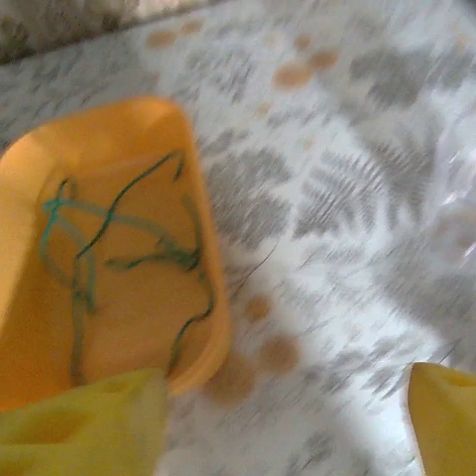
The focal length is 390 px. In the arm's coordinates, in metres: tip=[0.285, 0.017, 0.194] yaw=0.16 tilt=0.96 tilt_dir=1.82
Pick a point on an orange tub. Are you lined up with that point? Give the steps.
Orange tub: pixel (22, 327)
Going straight down, the gripper lands at: (321, 429)
Gap right in the picture ≈ -0.208 m
Gap up in the picture ≈ 0.067 m
Picture right, in the arm's axes = (cos(yaw), sin(yaw)) = (cos(0.16), sin(0.16)) = (0.987, 0.159)
Picture up, in the arm's axes = (-sin(yaw), cos(yaw)) = (-0.159, 0.987)
Move = gap right * picture right + gap up * picture up = -0.208 * (0.987, 0.159) + 0.067 * (-0.159, 0.987) = (-0.216, 0.033) m
Goal = tip + move = (0.285, 0.017) + (-0.216, 0.033) = (0.069, 0.050) m
Length of the move = sqrt((-0.216)^2 + 0.033^2) = 0.219 m
Lined up (within 0.02 m)? 0.219 >= 0.02, so no
